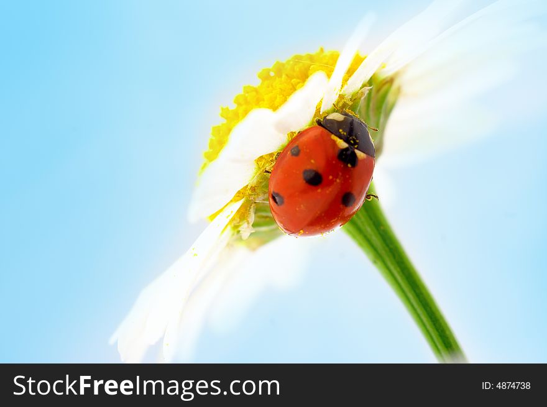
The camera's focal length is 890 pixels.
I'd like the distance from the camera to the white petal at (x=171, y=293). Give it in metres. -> approx. 0.044m
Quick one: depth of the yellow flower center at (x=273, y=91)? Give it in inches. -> approx. 1.9in
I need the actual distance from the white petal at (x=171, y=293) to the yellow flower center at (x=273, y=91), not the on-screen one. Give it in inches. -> approx. 0.5in
